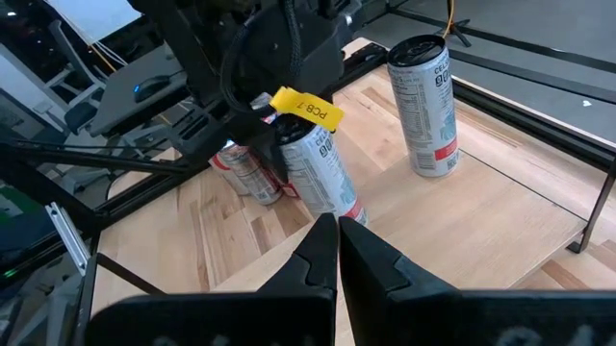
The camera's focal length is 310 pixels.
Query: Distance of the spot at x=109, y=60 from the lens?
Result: approx. 259.1 cm
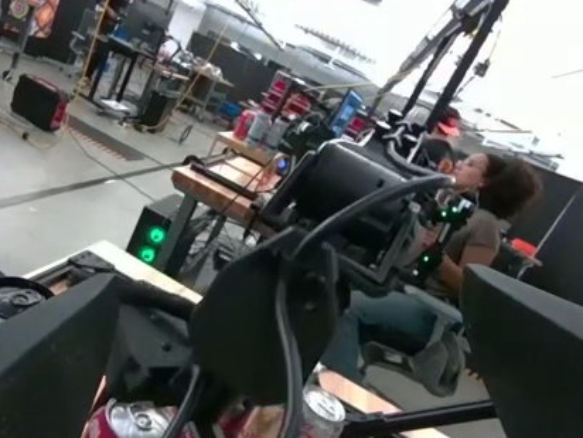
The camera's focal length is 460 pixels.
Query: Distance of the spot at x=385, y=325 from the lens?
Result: approx. 196.1 cm
